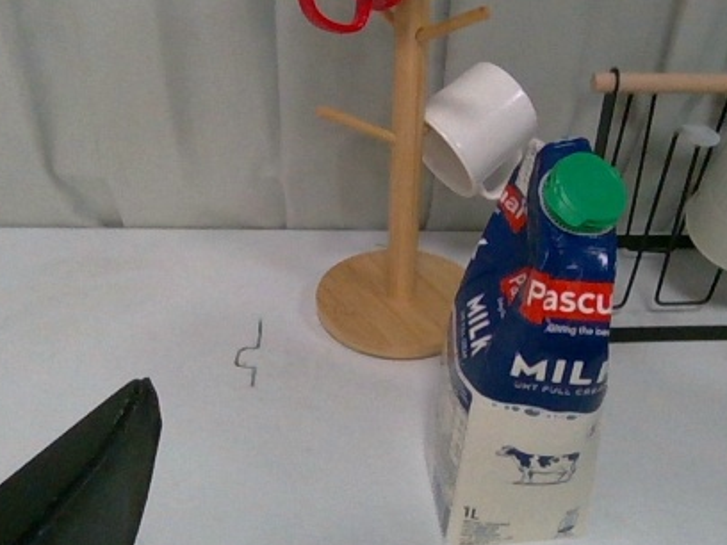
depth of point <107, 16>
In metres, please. 0.490 metres
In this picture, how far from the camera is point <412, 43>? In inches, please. 16.4 inches
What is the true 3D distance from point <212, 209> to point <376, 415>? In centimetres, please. 25.8 centimetres
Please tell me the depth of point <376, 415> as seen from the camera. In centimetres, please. 45.3 centimetres
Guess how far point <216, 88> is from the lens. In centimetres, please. 53.3 centimetres
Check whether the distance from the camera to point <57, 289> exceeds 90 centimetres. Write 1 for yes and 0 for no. 0
